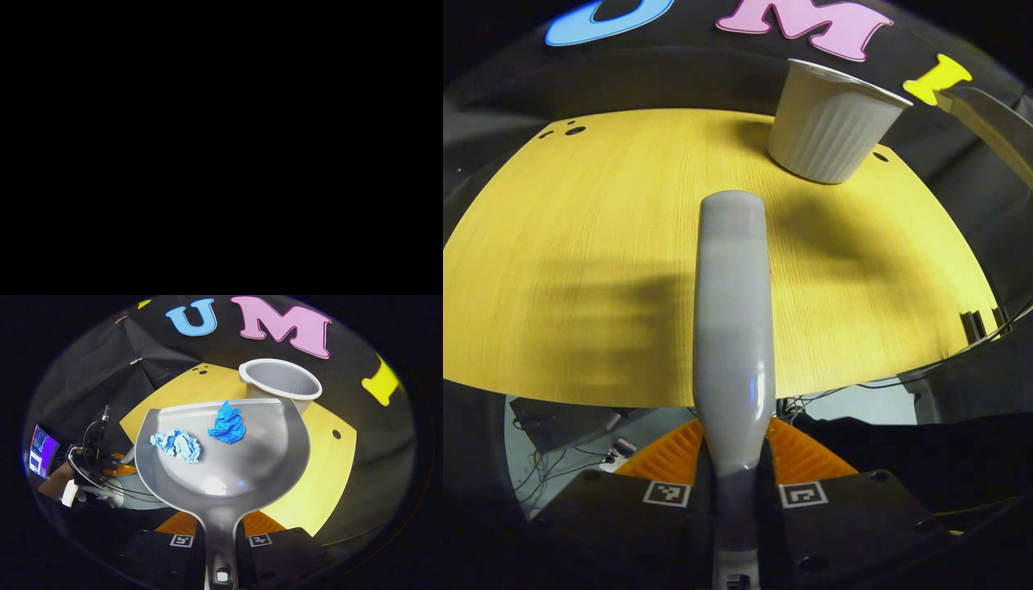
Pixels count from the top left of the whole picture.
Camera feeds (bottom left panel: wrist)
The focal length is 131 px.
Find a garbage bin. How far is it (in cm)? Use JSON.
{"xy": [280, 380], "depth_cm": 32.4}
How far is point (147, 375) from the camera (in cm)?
72.9
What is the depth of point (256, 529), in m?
0.078
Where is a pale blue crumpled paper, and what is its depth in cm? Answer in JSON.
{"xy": [176, 444], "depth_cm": 16.7}
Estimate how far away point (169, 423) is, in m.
0.184
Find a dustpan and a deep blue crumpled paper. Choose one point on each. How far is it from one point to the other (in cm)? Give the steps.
Dustpan: pixel (222, 459), depth ≈ 16.3 cm
Deep blue crumpled paper: pixel (227, 424), depth ≈ 16.6 cm
Gap across the image ≈ 5.2 cm
Depth gap = 16.6 - 16.3 = 0.3 cm
Straight-line distance = √(gap across the image² + depth gap²) = √(5.2² + 0.3²) = 5.2 cm
